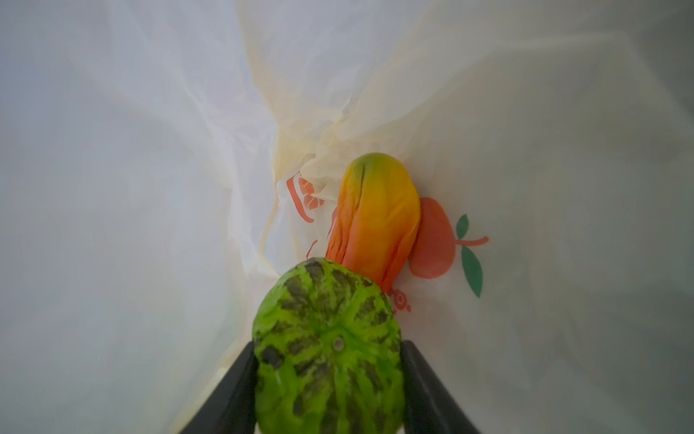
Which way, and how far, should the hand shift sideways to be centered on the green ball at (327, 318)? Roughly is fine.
2 mm left

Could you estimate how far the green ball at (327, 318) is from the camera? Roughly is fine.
81 mm

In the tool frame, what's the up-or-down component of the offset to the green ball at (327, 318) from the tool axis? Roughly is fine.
23 mm up

